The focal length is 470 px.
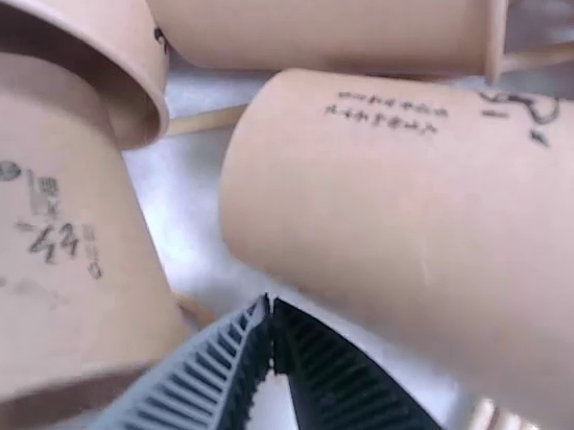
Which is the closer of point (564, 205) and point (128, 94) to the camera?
point (564, 205)

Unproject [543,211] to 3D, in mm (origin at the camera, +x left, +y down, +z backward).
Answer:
(-42, -1, -79)

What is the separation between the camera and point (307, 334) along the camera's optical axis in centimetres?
10.8

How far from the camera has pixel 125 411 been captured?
0.269 ft

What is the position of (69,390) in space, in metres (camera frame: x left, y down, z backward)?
(0.064, 0.051, -0.139)

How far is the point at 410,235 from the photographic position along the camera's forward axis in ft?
0.294

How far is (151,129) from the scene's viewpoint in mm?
148

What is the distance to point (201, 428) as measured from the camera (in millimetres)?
82

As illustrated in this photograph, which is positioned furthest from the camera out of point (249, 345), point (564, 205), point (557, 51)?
point (557, 51)

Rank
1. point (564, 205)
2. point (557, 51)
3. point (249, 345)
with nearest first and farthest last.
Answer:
point (564, 205) → point (249, 345) → point (557, 51)

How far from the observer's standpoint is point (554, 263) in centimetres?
7.7

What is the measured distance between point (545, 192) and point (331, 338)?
0.052 metres

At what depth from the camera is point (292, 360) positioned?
0.102 metres

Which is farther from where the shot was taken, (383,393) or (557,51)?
(557,51)

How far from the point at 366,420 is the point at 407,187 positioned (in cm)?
4.3

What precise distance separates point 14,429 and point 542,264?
0.149 metres

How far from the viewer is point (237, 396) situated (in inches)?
3.66

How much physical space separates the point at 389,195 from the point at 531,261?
0.027 metres

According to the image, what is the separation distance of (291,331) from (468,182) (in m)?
0.051

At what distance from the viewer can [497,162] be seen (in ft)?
0.278

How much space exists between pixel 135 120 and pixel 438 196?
106 millimetres

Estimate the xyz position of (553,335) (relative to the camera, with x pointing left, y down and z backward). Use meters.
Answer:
(-0.044, 0.020, -0.078)

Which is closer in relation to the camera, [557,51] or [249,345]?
[249,345]
